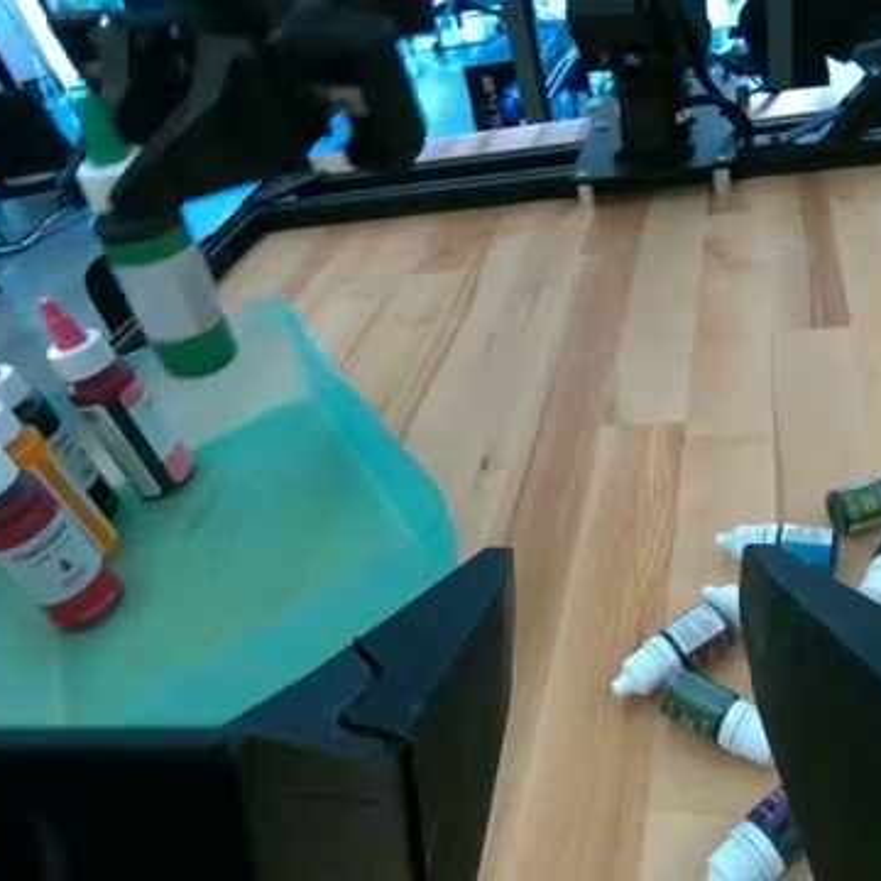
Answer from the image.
Moving forward 230 millimeters along where it's aimed, does the hand stay short of the red-capped dropper bottle at (106,390)?
(A) Yes (B) No

A

Tell me the sideways distance I'd have to cover to line up with the red-capped dropper bottle at (106,390).
(A) 243 millimeters left (B) 243 millimeters right

A

side-to-side offset of the green tray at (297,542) from fingertips
(A) 142 millimeters left (B) 142 millimeters right

A

Tool tip moves 400 millimeters along its heading. Still short of the green tray afterwards?
(A) Yes (B) No

B

